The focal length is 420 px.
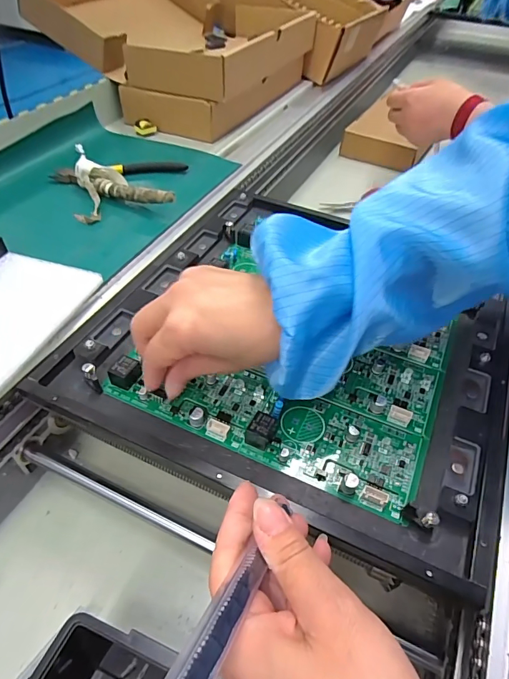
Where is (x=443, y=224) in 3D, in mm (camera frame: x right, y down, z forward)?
(109, -64, 257)

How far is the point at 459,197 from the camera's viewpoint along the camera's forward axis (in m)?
0.258

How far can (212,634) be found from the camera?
0.129 meters

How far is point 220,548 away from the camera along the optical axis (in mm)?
180

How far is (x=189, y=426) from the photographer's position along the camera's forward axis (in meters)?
0.290

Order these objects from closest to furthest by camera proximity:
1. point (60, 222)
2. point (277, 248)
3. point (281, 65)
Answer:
point (277, 248), point (60, 222), point (281, 65)

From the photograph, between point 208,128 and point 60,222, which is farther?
point 208,128

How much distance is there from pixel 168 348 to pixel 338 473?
13.7 cm

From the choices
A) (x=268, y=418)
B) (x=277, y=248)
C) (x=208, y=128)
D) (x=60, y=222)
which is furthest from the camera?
(x=208, y=128)

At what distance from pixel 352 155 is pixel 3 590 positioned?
88.6cm

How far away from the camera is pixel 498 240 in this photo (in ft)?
0.820

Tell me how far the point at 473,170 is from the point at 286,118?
1.600ft

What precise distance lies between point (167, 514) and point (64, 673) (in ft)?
0.409

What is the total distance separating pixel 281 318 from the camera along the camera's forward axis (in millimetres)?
235

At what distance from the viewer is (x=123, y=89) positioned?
613 millimetres

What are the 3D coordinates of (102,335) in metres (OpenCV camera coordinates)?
(-0.124, -0.001, 0.340)

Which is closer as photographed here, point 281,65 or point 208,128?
point 208,128

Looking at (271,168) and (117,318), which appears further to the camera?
(271,168)

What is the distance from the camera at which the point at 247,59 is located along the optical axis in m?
0.581

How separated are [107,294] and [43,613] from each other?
0.861ft

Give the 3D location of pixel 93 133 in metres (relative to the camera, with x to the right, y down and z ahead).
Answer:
(-0.212, -0.263, 0.584)

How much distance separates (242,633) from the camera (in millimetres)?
145

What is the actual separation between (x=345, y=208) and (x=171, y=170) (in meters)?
0.321
